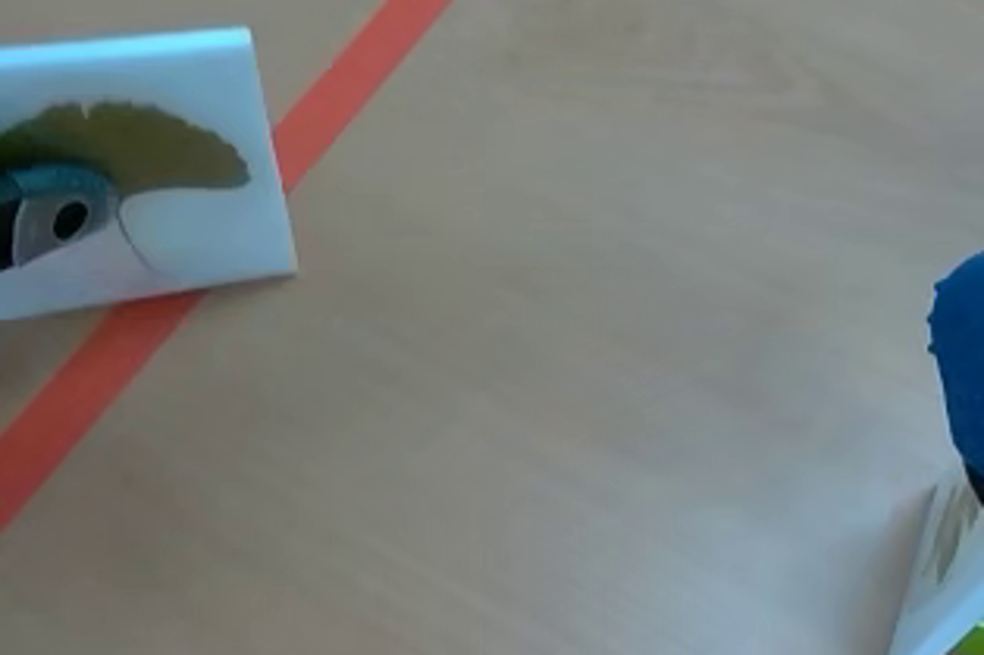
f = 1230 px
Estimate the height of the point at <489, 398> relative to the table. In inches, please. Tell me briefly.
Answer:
It's 0.0 inches up.
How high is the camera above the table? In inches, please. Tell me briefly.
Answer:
The camera is at 12.3 inches.
